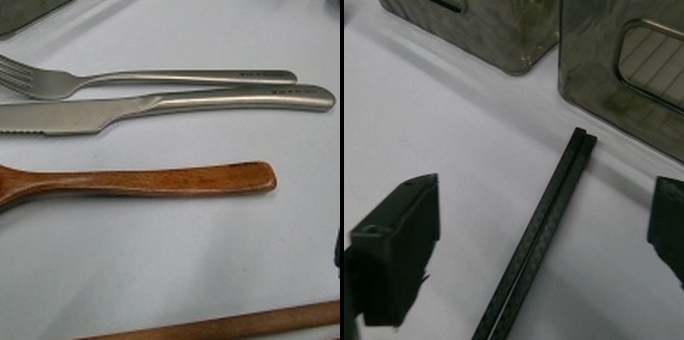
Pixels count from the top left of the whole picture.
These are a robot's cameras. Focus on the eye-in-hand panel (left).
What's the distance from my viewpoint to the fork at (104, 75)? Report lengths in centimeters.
About 19.9 cm from the camera.
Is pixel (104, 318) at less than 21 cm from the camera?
Yes.
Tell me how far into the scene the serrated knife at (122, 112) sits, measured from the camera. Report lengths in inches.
It's 7.3 in away.
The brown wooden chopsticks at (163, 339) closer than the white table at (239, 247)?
Yes.
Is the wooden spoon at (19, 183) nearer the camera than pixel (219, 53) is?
Yes.
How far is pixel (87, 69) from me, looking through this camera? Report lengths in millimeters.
The depth is 206 mm.
